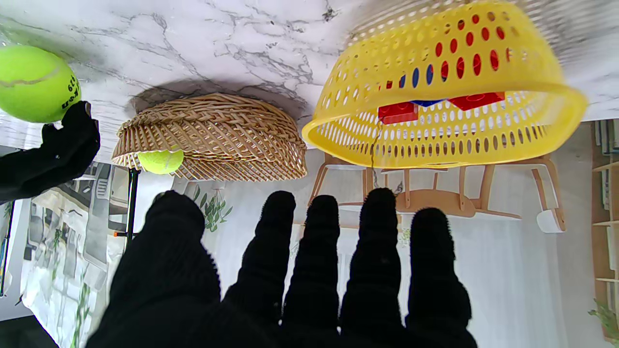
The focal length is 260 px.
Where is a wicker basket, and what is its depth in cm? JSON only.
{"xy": [235, 134], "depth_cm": 27.3}
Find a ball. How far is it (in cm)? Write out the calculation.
Position in the image: (39, 85)
Opposite edges: (40, 49), (40, 122)
Size in pixels = 122 - 49 = 73 px
True size ≈ 6.1 cm
Depth = focal length * true size / size in pixels = 260 * 6.1 / 73 = 21.7 cm
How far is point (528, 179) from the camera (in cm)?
59.0
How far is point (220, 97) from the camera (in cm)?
28.7
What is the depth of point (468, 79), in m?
0.124
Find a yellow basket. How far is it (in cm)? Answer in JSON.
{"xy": [508, 131], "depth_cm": 22.6}
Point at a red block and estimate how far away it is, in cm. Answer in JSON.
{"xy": [396, 112], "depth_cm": 23.7}
